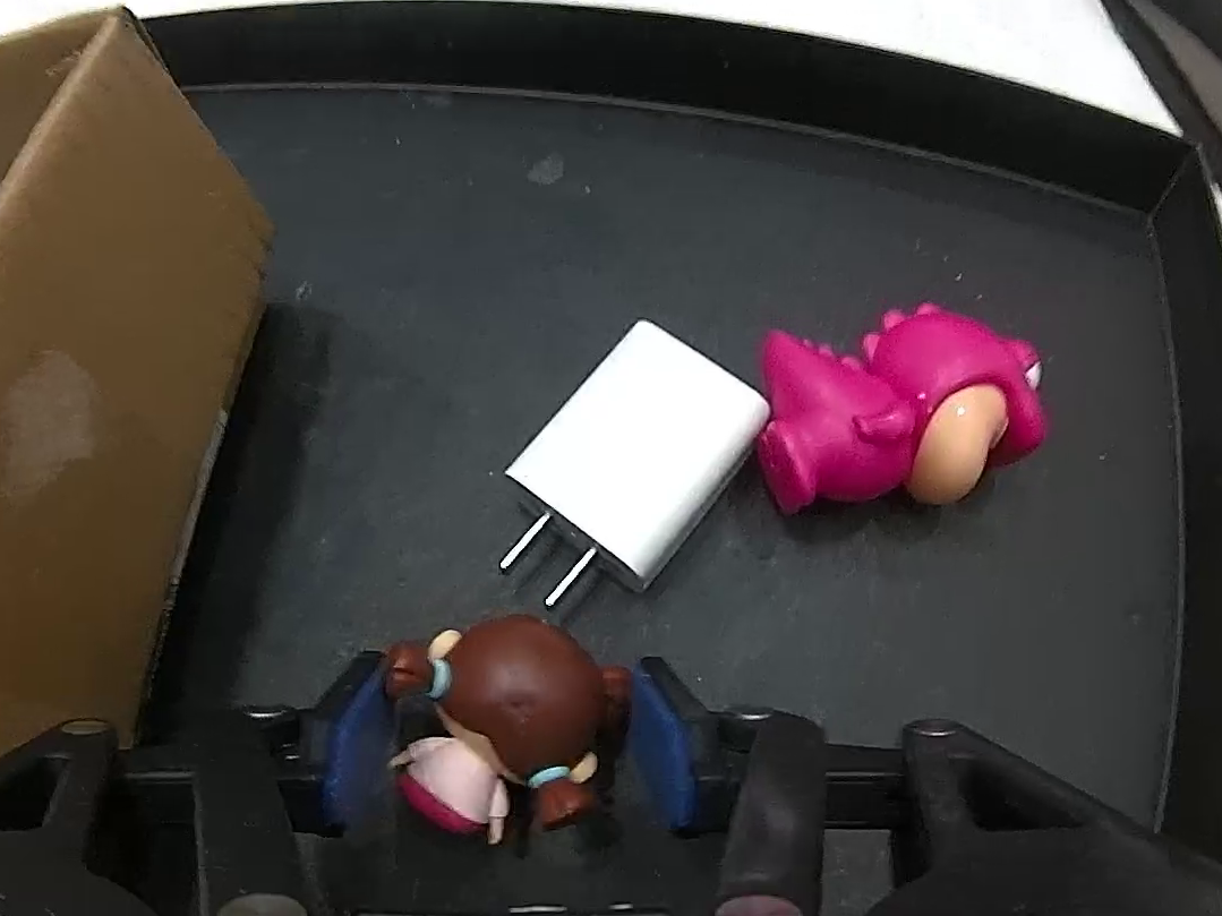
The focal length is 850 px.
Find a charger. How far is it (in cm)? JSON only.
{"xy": [634, 455], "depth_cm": 17.5}
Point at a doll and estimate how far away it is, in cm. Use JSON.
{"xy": [504, 726], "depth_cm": 12.4}
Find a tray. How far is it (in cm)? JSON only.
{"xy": [770, 199], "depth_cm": 21.9}
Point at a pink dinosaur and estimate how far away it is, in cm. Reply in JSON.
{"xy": [895, 420], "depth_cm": 15.7}
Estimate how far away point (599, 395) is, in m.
0.181
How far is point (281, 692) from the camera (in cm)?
18.5
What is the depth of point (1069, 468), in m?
0.178
